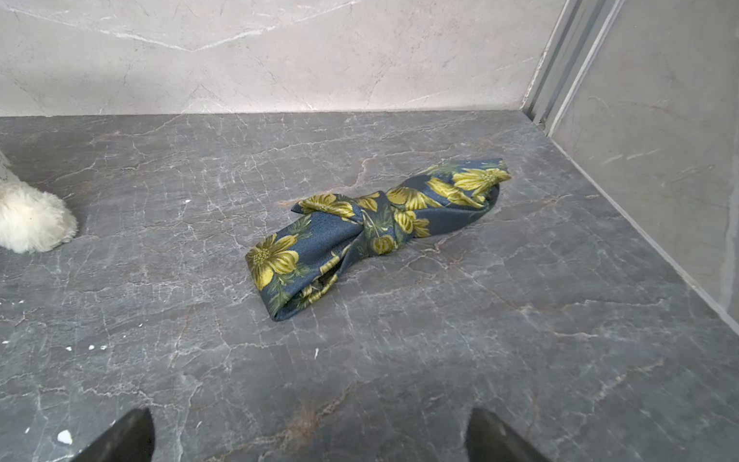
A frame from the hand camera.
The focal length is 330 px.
Query: Checking: how far is the surface at (216, 206) from my camera right now?
Result: It's roughly 10.4 inches from the lens.
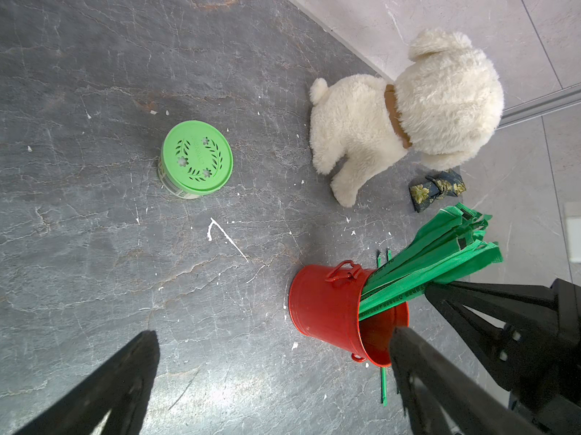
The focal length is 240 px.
Query: Checking: how far is the surface at (244, 380) from my camera right now?
Result: It's roughly 11.2 inches from the lens.
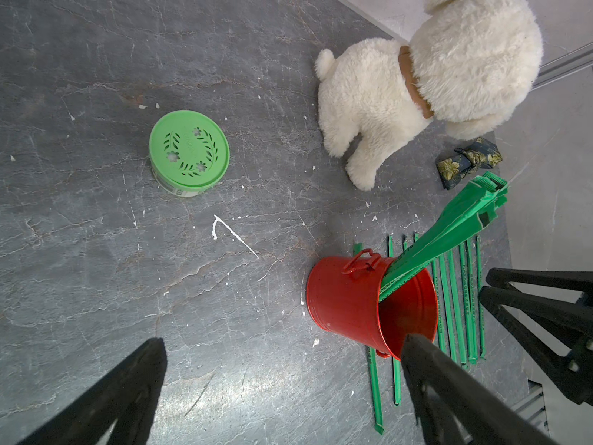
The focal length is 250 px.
Query: Checking: how far is the surface at (217, 292) from my camera right now?
Result: It's roughly 10.3 inches from the lens.
